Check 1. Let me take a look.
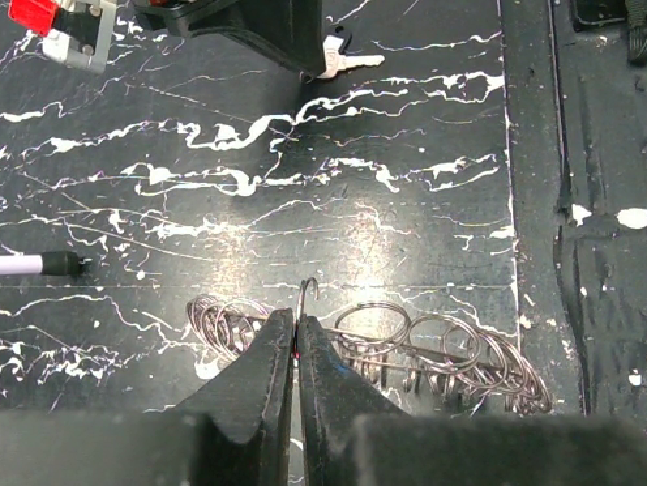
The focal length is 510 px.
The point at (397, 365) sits 0.30 m from the camera.
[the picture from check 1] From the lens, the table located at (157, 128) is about 0.41 m away.
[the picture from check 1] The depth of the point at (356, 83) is 0.37 m.
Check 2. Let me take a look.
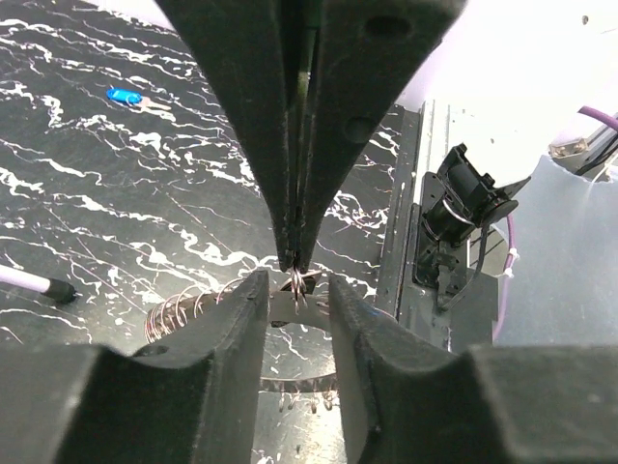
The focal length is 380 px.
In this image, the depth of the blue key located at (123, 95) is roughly 0.55 m.
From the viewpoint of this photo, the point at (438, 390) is 0.04 m away.
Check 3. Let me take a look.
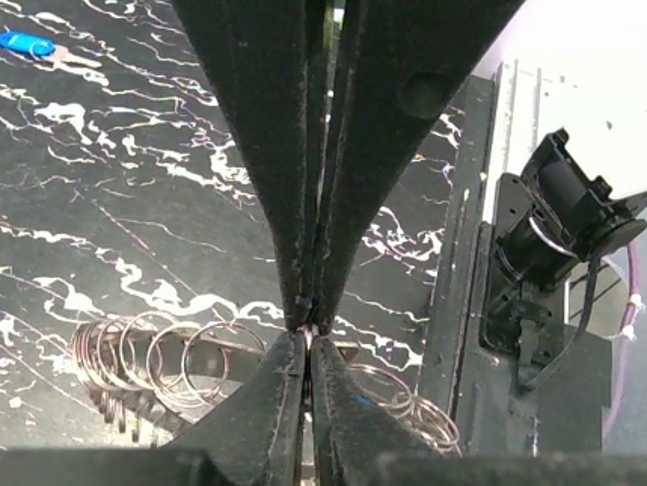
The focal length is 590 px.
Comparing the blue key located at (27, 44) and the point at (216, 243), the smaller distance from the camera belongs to the point at (216, 243).
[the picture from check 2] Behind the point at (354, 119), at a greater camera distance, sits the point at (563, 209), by 0.52 m.
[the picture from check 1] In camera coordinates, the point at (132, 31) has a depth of 0.46 m.
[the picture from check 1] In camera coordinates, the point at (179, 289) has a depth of 0.36 m.
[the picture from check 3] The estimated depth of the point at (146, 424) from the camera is 0.38 m.
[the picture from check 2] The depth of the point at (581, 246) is 0.57 m.
